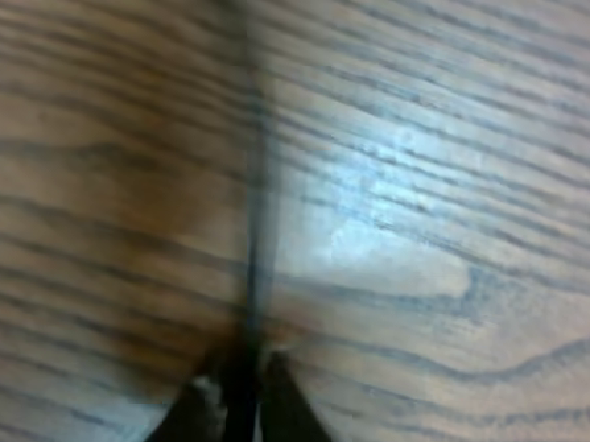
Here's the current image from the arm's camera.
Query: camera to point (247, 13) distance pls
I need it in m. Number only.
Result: 0.089
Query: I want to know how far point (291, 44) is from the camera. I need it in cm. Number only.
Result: 9.1
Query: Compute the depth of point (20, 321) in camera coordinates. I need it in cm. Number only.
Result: 9.1
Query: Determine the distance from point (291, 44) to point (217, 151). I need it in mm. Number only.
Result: 27
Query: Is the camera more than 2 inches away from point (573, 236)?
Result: yep
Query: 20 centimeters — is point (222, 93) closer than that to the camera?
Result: yep
